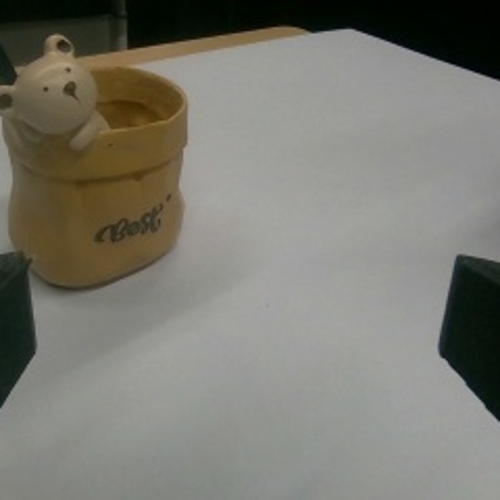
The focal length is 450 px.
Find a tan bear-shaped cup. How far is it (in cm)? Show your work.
Pixel: (96, 178)
Edges: (10, 169), (185, 144)
Size in pixels = √((185 − 10)² + (169 − 144)²) = 177 px
Physical size ≈ 7.4 cm
Depth = focal length × physical size / size in pixels = 450 × 7.4 / 177 = 18.8 cm
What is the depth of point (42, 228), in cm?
19.1
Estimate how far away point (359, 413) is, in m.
0.174
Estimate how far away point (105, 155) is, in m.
0.171
